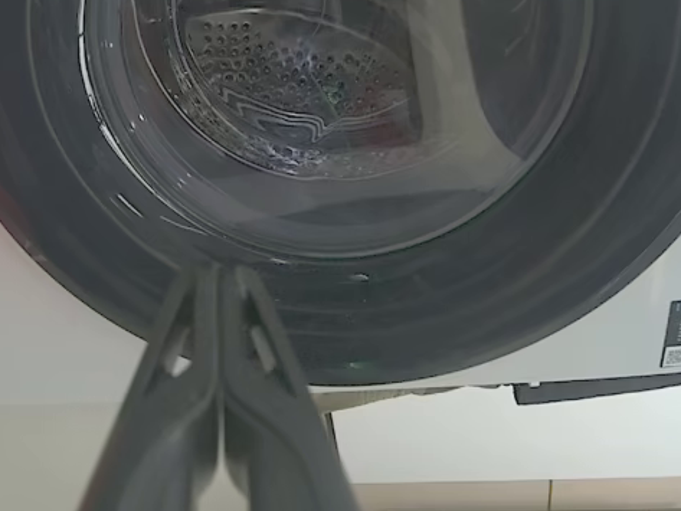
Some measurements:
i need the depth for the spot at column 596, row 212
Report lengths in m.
0.435 m
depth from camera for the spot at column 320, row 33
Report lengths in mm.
424 mm
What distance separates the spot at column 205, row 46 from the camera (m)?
0.426 m
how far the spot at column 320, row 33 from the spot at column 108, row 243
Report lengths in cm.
18.5 cm
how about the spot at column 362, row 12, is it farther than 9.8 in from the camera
yes
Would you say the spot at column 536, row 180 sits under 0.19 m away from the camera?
no
